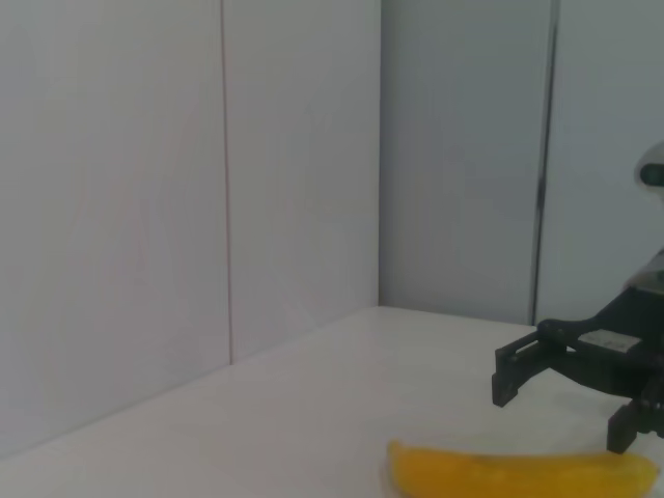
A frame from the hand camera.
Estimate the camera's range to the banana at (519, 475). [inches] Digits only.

16.6

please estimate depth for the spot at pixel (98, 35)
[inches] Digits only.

21.4

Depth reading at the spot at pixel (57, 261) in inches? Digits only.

20.7

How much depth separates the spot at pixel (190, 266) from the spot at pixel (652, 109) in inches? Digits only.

7.4

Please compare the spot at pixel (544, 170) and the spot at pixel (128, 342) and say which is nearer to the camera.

spot at pixel (128, 342)

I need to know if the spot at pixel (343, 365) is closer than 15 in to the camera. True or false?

False

